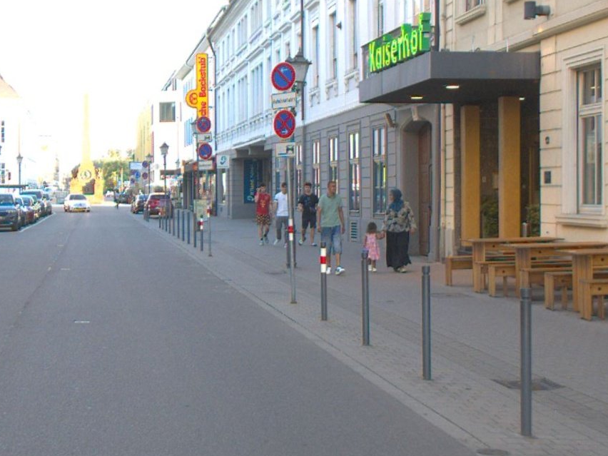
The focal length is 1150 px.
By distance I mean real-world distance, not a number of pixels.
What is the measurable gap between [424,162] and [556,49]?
10217mm

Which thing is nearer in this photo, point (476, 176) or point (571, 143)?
point (571, 143)

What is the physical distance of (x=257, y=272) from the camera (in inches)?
918

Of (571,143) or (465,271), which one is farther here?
(465,271)

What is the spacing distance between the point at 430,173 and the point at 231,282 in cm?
1011

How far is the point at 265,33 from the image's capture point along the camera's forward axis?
5257 cm

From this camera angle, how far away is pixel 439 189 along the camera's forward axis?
26.4 metres

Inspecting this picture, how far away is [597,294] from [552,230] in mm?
4990

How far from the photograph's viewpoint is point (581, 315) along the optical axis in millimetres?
14820

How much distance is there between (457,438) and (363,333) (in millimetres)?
5602

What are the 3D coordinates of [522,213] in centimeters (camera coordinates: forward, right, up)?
(2572, 471, 32)

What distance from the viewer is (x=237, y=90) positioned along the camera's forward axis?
62.9 m

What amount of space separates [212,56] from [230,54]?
27.2ft

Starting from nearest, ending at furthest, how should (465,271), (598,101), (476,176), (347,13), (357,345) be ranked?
1. (357,345)
2. (598,101)
3. (465,271)
4. (476,176)
5. (347,13)

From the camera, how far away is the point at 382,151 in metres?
32.1

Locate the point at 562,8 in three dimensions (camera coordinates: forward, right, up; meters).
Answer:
(19.37, 4.20, 3.42)

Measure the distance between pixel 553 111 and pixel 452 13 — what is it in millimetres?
6495

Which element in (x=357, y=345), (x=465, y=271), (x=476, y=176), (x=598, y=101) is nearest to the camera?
(x=357, y=345)

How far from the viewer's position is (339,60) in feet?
122

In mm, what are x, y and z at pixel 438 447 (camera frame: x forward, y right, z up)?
(7371, 827, -1305)

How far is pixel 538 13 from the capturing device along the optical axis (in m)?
20.3

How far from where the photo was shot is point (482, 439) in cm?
768
